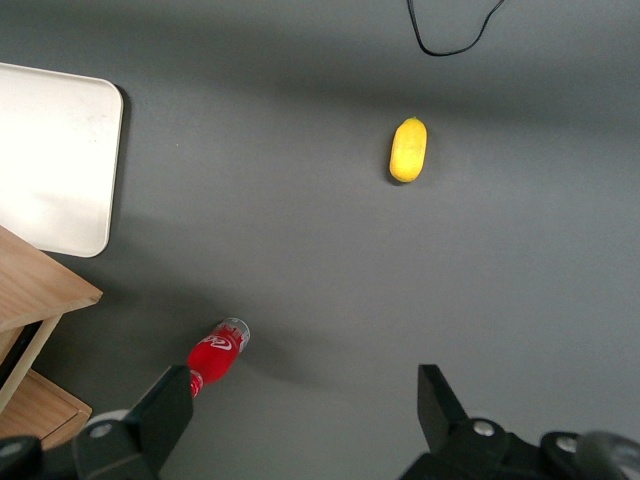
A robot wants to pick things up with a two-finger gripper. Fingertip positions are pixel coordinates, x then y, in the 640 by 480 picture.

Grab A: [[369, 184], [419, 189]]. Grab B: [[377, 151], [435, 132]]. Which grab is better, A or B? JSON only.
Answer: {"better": "B", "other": "slips"}

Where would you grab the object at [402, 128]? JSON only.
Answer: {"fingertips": [[383, 149], [428, 152]]}

